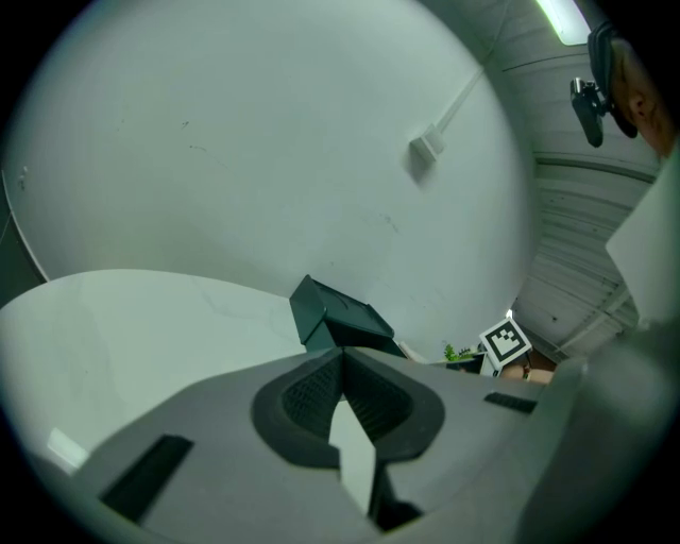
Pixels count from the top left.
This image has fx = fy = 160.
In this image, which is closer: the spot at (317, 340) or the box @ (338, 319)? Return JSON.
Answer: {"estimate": "spot at (317, 340)"}
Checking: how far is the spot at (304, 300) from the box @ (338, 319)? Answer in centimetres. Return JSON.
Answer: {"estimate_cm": 8.5}
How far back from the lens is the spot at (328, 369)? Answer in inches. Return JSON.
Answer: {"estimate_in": 3.4}
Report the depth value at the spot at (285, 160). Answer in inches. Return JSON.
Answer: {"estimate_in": 11.9}
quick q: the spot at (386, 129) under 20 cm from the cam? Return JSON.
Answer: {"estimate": false}
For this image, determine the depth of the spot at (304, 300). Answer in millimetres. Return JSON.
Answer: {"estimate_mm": 325}
